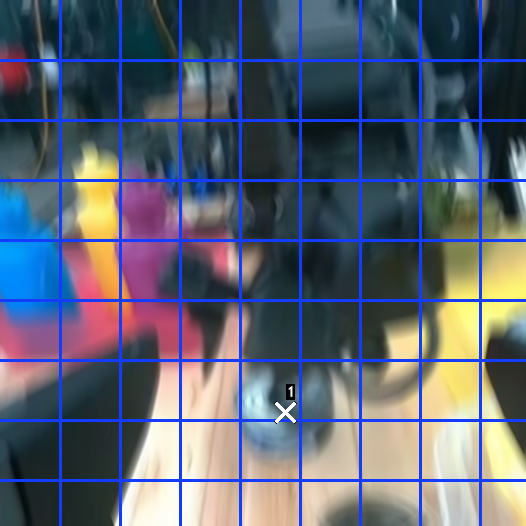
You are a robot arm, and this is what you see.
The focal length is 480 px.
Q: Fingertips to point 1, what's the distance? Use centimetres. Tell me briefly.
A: approx 30.3 cm
